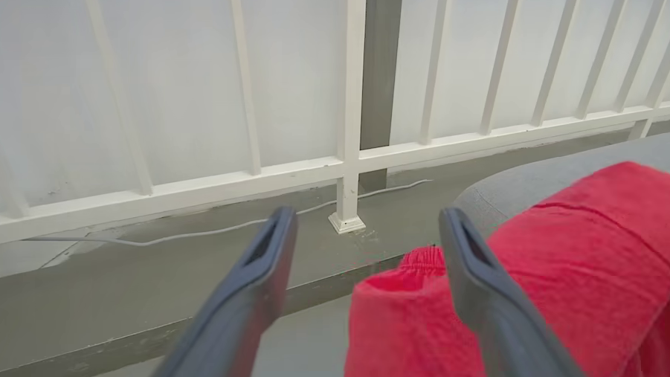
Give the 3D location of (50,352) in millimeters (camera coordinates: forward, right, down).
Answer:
(589, -465, 268)

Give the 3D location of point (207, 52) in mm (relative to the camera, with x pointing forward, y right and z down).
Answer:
(801, -274, -295)

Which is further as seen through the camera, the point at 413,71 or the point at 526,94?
the point at 526,94

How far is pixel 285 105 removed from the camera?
0.925m

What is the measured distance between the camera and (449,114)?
110.3 centimetres

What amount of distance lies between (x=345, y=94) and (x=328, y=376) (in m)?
0.524

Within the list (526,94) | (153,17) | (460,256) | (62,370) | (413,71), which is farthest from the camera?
(526,94)

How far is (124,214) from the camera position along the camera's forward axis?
0.647 meters

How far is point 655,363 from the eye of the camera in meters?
0.146

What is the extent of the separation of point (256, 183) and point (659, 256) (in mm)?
657

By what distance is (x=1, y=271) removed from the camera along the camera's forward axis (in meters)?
0.734

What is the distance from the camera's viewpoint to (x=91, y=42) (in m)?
0.713

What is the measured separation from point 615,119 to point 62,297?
4.995 ft

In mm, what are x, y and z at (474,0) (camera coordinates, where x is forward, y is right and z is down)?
(938, 367, -498)

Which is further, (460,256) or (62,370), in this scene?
(62,370)

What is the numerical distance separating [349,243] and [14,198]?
0.604 meters

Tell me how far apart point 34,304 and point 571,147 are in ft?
4.875

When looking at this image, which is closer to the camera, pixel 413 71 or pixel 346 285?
pixel 346 285

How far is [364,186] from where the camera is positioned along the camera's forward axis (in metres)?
1.049

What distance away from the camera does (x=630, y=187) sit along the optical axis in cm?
14.8

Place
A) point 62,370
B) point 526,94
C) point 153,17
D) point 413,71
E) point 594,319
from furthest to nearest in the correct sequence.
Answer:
point 526,94, point 413,71, point 153,17, point 62,370, point 594,319

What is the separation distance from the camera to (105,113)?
0.781m

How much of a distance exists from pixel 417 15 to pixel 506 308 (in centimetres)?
96.6
